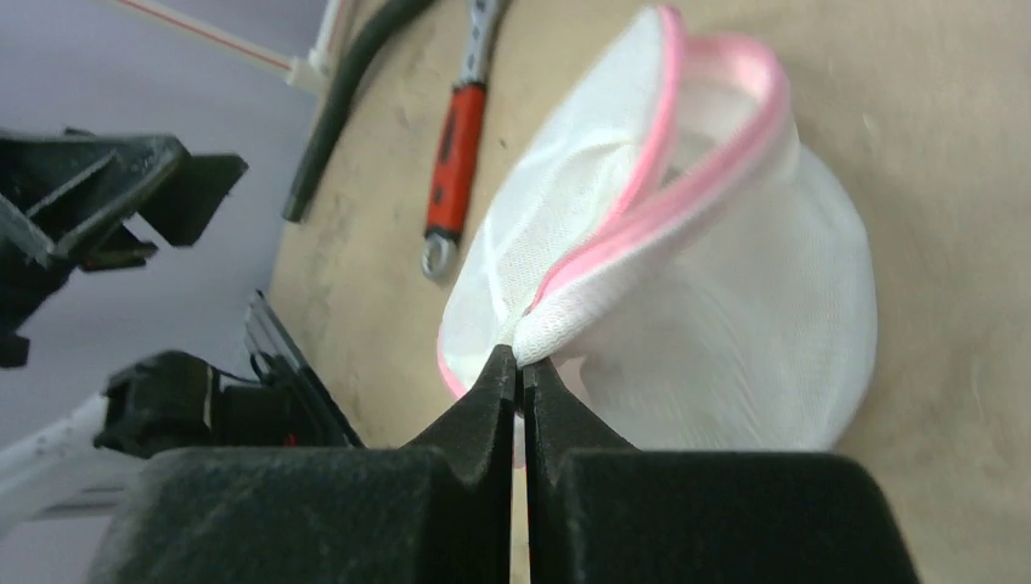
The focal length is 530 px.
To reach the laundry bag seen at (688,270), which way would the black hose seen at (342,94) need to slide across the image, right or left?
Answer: right
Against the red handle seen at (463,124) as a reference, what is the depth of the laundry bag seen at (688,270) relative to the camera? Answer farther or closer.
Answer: closer
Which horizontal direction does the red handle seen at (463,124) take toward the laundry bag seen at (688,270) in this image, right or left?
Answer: right
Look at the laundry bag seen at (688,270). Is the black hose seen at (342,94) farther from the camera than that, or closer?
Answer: farther
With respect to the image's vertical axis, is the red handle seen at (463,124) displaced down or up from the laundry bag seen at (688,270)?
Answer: up
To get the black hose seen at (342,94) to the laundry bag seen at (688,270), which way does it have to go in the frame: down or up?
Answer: down
